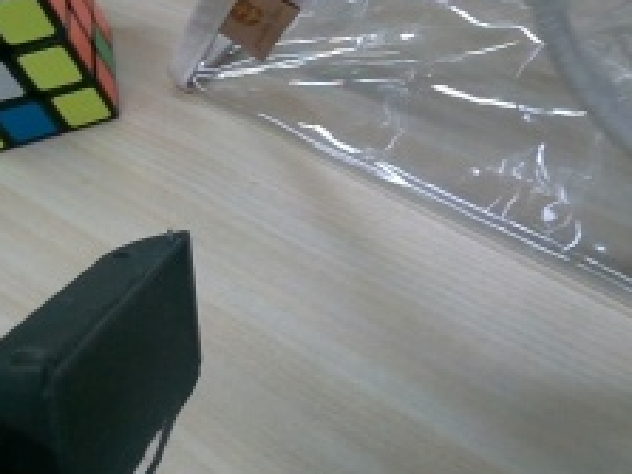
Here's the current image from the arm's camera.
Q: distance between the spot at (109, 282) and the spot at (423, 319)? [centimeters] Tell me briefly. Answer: I get 10.6 cm.
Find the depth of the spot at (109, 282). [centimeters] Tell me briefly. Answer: The camera is 8.0 cm from the spot at (109, 282).
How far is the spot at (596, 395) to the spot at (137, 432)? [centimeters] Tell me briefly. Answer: Looks like 11.7 cm.
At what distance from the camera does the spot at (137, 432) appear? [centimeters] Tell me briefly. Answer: Depth: 7.9 cm.
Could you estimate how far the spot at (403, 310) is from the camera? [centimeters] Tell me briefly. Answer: About 17.1 cm from the camera.
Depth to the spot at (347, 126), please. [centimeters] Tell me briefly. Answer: Roughly 21.3 cm.
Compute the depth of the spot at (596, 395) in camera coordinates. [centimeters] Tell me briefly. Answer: It's roughly 14.9 cm from the lens.
